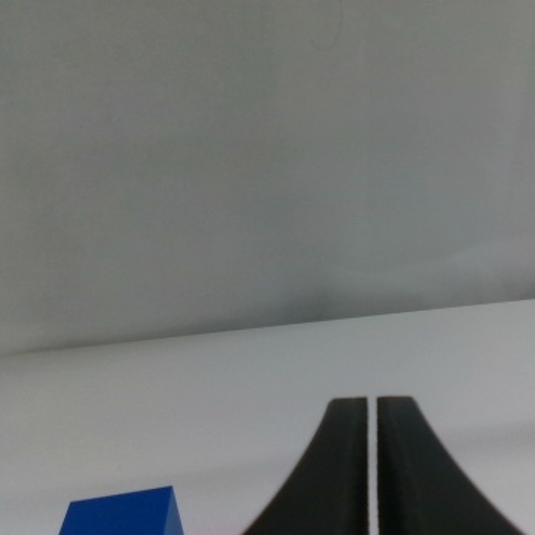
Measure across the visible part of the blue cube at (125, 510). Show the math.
Physical size ≈ 5.2 cm
Opposite edges: (67, 510), (177, 510)
Size in pixels = 177 - 67 = 110 px
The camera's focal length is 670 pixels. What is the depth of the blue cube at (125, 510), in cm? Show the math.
Distance = focal length × physical size / size in pixels = 670 × 5.2 / 110 = 31.7 cm
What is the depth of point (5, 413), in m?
0.51
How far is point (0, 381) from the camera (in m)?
0.56
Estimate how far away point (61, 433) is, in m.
0.48
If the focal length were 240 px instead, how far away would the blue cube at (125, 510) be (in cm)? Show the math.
Distance = focal length × physical size / size in pixels = 240 × 5.2 / 110 = 11.3 cm
